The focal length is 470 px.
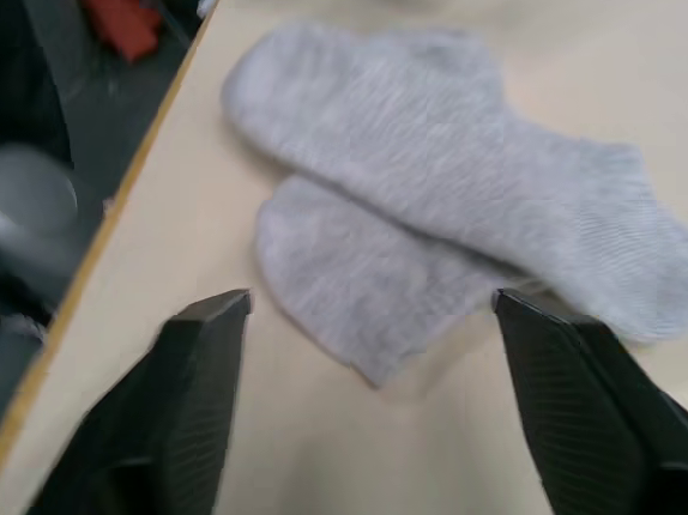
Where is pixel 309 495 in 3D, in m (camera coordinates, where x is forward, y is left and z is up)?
(0.100, 0.007, -0.050)

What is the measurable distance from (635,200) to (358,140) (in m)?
0.09

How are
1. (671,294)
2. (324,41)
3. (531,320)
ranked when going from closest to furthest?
(531,320) < (671,294) < (324,41)

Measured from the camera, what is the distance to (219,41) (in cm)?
22.2

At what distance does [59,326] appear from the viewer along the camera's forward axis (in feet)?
0.43

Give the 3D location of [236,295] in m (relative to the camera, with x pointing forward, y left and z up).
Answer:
(0.114, 0.026, -0.009)

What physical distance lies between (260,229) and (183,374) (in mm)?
84

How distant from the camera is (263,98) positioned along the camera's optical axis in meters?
0.17

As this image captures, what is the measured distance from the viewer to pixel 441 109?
0.17 m

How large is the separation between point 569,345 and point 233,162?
5.09 inches

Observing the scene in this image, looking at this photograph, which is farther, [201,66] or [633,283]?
[201,66]

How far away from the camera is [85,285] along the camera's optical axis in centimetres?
13.8

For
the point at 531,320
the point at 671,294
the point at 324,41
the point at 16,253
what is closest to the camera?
the point at 531,320

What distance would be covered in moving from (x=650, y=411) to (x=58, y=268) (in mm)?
368

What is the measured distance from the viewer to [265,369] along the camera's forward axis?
0.12 m

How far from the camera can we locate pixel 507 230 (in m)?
0.14

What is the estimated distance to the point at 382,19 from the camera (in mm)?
233

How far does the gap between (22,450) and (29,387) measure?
17 millimetres

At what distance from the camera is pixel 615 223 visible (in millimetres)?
143

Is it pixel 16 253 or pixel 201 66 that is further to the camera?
pixel 16 253

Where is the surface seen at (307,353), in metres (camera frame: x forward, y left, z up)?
(0.122, 0.009, -0.025)

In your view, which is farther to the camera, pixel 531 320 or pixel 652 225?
pixel 652 225
